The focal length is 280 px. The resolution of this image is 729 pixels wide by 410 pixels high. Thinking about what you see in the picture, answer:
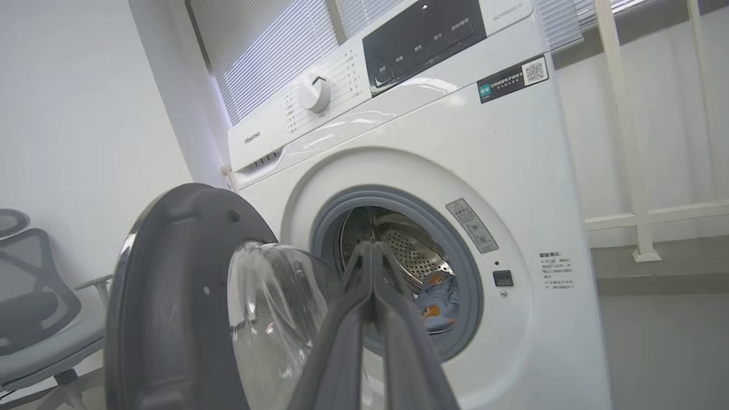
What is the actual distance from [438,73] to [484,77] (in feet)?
0.175

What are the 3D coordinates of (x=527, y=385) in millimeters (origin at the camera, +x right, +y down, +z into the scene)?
(212, 236, 352)

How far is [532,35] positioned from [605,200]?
3.007ft

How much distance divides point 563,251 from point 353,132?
0.963ft

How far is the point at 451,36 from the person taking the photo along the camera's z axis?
30.6 cm

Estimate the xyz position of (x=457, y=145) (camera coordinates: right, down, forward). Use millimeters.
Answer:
(107, -67, 321)

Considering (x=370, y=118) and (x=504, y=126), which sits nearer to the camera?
(x=504, y=126)

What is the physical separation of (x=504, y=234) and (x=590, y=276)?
0.300 ft

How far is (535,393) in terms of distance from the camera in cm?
34.7

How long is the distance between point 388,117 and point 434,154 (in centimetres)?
7.9

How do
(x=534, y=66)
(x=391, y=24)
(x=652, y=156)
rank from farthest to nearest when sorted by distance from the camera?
(x=652, y=156) → (x=391, y=24) → (x=534, y=66)

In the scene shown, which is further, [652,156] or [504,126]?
[652,156]

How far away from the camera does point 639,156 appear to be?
82.0 centimetres

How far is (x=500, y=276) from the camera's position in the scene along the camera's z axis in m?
0.347

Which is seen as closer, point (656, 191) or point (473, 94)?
point (473, 94)

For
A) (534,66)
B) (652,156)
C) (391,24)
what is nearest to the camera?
(534,66)

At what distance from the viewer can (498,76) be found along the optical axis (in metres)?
0.281

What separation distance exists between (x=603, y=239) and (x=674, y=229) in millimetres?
184

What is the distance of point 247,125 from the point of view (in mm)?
545

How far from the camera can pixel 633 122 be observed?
79.7 centimetres

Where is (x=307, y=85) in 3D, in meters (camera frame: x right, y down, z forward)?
(-0.086, -0.180, 0.422)

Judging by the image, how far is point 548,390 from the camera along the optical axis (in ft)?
1.102

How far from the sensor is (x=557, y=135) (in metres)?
0.264
